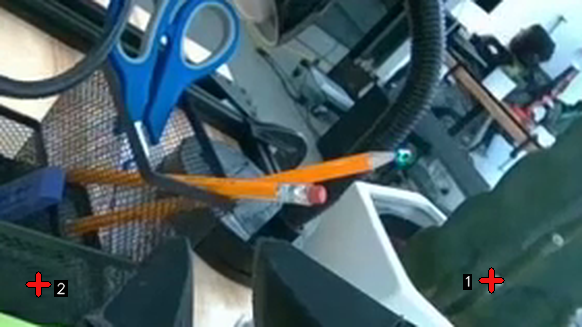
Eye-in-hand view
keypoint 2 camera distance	28.0 centimeters
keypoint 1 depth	29.7 centimeters
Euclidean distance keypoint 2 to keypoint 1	19.2 centimeters
